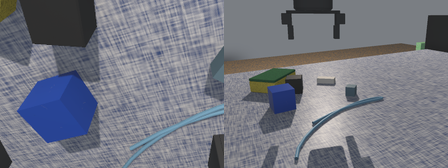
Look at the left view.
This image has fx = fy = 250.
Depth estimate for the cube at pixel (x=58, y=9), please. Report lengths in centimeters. 17.3
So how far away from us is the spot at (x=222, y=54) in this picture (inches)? 7.7
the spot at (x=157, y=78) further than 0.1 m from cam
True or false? true
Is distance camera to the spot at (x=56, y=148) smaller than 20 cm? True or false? false
